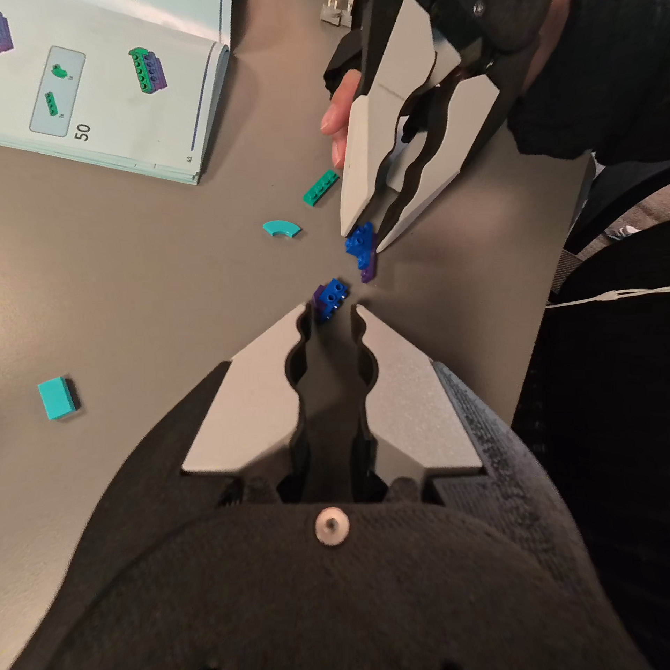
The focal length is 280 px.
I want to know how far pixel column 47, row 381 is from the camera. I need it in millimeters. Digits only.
117

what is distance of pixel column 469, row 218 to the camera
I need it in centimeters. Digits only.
21.2

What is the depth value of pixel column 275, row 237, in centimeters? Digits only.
16.8

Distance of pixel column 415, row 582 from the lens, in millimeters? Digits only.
44

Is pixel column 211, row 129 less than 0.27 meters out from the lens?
yes

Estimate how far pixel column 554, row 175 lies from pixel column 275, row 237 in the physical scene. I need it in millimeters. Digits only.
265

